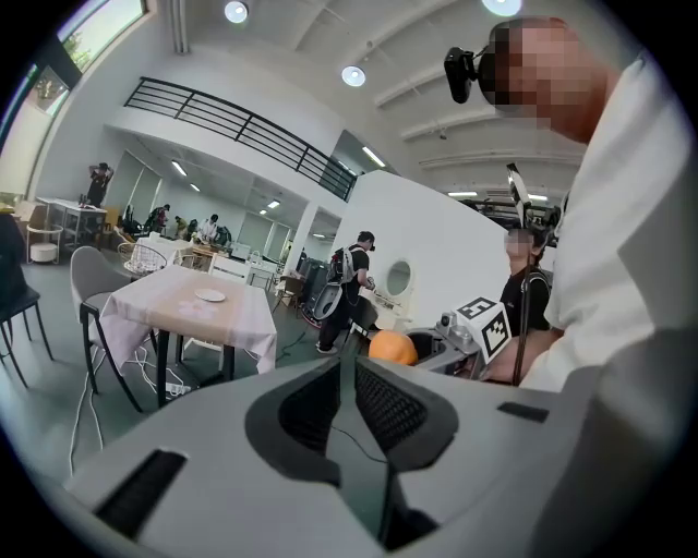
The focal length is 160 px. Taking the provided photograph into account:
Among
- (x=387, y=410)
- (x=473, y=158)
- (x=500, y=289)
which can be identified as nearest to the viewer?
(x=387, y=410)

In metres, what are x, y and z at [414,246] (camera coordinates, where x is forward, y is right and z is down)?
(2.588, 1.099, -0.516)

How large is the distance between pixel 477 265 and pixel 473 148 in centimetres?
440.0

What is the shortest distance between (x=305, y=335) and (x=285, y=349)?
1.831 feet

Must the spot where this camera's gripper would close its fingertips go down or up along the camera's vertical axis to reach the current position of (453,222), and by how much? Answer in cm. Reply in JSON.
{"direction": "up", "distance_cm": 90.7}

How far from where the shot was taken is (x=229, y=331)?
0.538 metres

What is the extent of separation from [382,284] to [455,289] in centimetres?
118.3

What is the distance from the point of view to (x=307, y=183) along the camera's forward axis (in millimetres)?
3514

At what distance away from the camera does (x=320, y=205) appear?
3.866m

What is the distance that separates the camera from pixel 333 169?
379.2cm

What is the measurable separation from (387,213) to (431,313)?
6.867 feet

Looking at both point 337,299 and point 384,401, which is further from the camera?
point 337,299

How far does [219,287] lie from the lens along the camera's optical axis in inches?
34.06

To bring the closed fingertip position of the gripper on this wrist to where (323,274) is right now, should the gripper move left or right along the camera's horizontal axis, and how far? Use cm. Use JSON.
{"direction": "left", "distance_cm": 45.5}

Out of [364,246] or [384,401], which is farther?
[364,246]

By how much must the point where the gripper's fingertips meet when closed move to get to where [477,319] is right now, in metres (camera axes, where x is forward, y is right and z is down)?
(0.087, 0.176, 0.007)

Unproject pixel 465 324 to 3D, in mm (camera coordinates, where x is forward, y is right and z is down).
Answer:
(211, 174, 69)

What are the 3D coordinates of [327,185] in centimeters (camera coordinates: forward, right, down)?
(398.7, -54.6, -243.3)

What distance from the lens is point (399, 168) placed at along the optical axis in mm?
4912

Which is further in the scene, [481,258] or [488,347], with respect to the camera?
[481,258]

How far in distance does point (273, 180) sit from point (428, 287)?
367.2cm

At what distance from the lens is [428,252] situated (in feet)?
7.937

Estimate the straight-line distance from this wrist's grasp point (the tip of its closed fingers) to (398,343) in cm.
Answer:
11.1

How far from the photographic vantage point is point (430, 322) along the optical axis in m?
2.167

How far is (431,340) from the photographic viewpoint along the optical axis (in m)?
0.243

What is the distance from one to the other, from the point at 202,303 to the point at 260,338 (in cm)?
32.7

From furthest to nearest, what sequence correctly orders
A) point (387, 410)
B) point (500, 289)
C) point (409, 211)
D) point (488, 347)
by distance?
point (409, 211) > point (500, 289) > point (488, 347) > point (387, 410)
